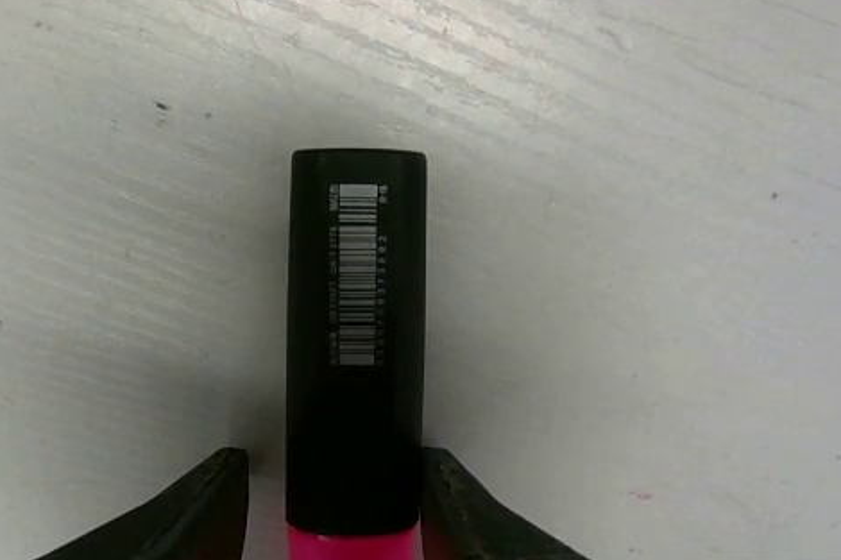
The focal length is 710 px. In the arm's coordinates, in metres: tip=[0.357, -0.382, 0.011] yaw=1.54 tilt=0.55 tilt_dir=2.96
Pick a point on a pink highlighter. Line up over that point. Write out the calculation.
Pink highlighter: at (358, 203)
Going straight down, the gripper lands at: (329, 463)
Error right in the image ≈ 0.005 m
Error up in the image ≈ 0.055 m
Image right, in the arm's axes = (cos(yaw), sin(yaw)) = (cos(1.54), sin(1.54)) = (0.031, 1.000)
Image up, in the arm's axes = (-sin(yaw), cos(yaw)) = (-1.000, 0.031)
Move = error right * image right + error up * image up = 0.005 * (0.031, 1.000) + 0.055 * (-1.000, 0.031) = (-0.055, 0.007) m
Goal = tip + move = (0.357, -0.382) + (-0.055, 0.007) = (0.302, -0.375) m
Distance to move = sqrt((-0.055)^2 + 0.007^2) = 0.055 m
Lined up before moving (within 0.02 m)? 0.055 >= 0.02, so no
